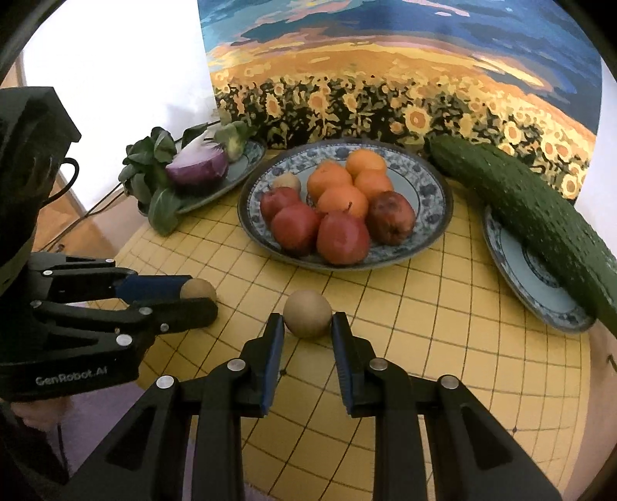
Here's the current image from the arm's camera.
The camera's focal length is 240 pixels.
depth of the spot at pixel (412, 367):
108 mm
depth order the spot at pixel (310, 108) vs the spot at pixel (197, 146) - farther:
The spot at pixel (310, 108)
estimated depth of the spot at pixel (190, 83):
282 mm
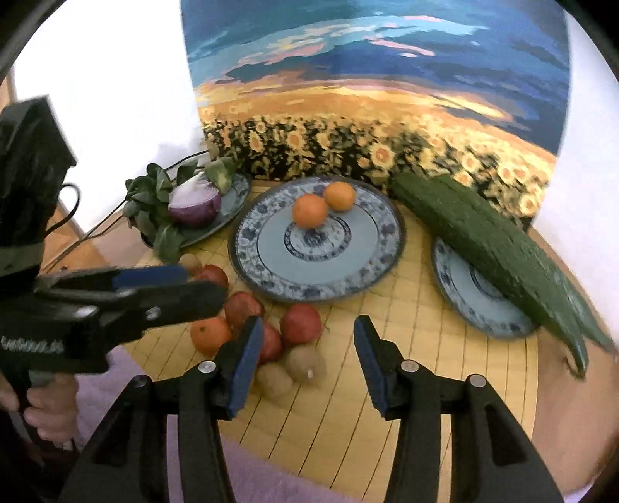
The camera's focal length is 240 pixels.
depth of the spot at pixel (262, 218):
266 mm
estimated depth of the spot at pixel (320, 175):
304 mm
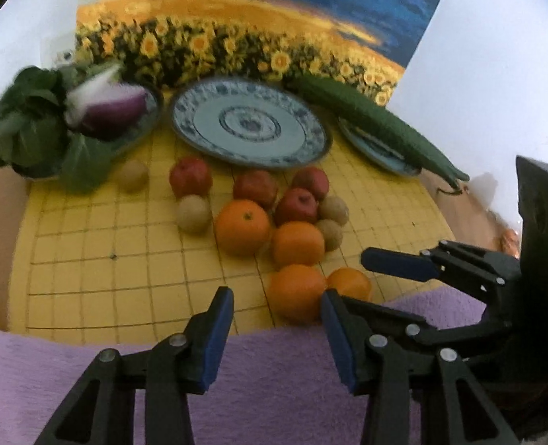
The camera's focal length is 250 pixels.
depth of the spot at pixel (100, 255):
129 mm
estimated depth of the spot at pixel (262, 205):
169 mm
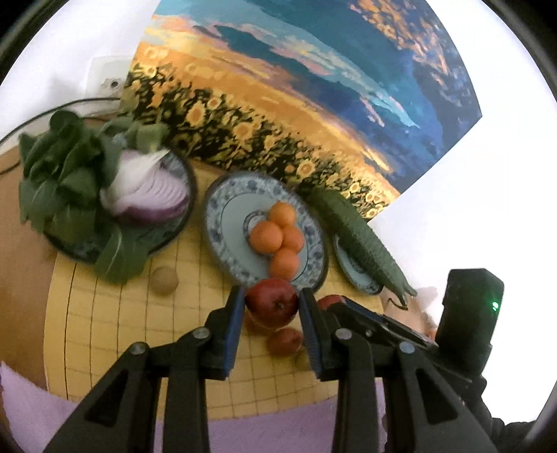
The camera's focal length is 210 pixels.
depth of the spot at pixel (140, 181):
140 mm
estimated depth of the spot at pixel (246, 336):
187 mm
